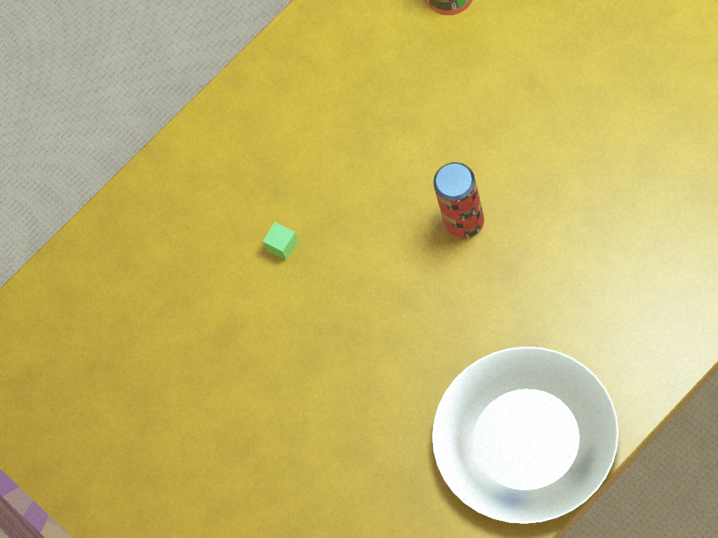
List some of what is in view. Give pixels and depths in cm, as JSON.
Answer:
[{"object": "plate", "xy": [525, 435], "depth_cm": 331.5}, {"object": "can", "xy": [458, 199], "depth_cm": 331.2}]

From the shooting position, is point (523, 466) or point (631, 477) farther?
point (631, 477)

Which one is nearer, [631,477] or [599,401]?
[599,401]

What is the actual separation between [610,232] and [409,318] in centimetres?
28.5

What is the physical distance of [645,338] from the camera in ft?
10.979

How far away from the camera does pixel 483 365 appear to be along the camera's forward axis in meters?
3.339

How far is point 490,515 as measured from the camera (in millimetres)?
3260

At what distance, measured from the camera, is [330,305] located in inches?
134.75

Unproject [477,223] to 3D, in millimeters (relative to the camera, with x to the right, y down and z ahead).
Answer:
(154, -60, 3403)

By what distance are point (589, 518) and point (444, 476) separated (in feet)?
3.146

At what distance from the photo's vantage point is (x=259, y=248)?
11.375 ft

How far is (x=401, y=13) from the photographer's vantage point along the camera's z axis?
357.0cm

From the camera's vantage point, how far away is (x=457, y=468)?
10.825 ft

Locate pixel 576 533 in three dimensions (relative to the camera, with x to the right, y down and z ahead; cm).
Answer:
(34.7, 42.2, 419.4)

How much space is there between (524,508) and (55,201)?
152.8 centimetres

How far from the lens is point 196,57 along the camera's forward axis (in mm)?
4611

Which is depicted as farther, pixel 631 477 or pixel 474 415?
pixel 631 477

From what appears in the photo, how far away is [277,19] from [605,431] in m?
0.752
